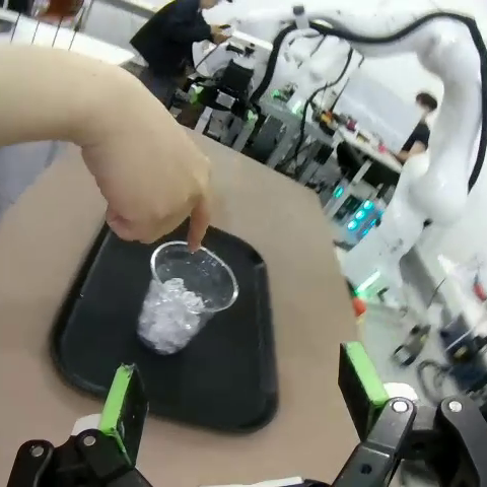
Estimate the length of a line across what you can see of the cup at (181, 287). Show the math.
True size ~ 11.7 cm
Edges: (138, 326), (217, 256)
Apparent size = sqrt((217 - 138)**2 + (326 - 256)**2) = 106 px
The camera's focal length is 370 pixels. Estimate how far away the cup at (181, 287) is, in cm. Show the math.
Depth = focal length * true size / apparent size = 370 * 11.7 / 106 = 40.8 cm
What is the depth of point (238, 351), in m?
0.461
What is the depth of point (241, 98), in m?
0.614
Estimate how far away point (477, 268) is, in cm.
106.0
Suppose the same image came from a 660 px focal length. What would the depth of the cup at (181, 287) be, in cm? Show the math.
Depth = focal length * true size / apparent size = 660 * 11.7 / 106 = 72.8 cm
